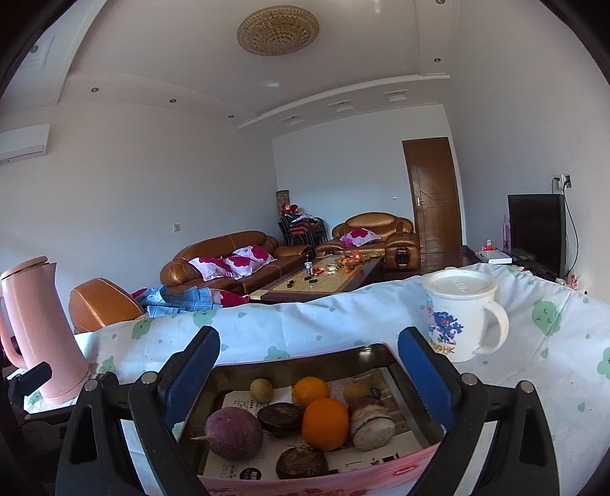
Range to point [286, 241]?
14.3 feet.
Tell me the distance between the camera and point [395, 151].
12.3 feet.
depth from camera for point [422, 221]
12.7 feet.
